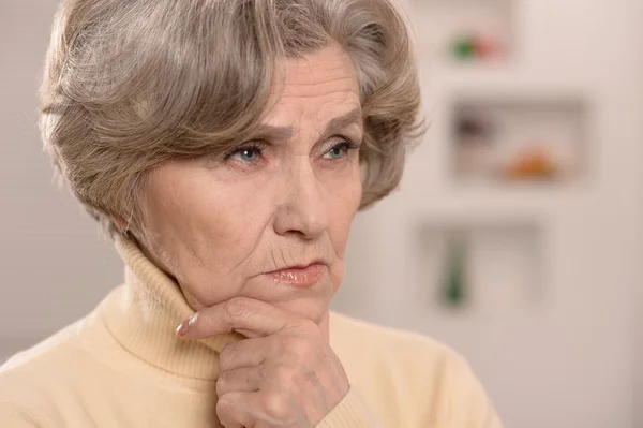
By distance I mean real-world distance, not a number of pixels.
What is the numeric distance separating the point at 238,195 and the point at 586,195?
3.03 metres

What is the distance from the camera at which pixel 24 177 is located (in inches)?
145

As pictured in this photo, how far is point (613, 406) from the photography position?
4043 millimetres

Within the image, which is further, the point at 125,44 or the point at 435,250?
the point at 435,250

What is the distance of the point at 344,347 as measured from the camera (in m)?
1.52

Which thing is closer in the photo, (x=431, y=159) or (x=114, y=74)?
(x=114, y=74)

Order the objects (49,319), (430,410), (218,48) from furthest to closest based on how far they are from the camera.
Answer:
(49,319) > (430,410) > (218,48)

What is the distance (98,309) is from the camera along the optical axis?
4.58 feet

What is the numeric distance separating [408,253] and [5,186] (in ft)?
5.48

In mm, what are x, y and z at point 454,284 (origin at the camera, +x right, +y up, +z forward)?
(581, -308, 4016)

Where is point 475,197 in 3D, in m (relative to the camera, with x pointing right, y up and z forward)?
(0.66, 0.07, 3.94)

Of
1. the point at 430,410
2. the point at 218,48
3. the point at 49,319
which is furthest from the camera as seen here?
the point at 49,319

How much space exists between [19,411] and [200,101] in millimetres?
462

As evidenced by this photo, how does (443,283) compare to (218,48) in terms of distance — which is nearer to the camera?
(218,48)

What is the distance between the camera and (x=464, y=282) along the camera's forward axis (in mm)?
4047

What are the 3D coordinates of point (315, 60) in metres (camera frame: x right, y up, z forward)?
(-0.01, 0.20, 1.22)

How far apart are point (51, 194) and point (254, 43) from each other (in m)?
2.75

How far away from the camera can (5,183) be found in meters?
3.66

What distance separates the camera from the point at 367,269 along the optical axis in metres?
3.85

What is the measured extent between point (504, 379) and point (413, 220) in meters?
0.79

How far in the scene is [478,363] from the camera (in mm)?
3979

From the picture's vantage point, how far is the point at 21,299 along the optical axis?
143 inches

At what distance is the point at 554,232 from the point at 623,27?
92cm
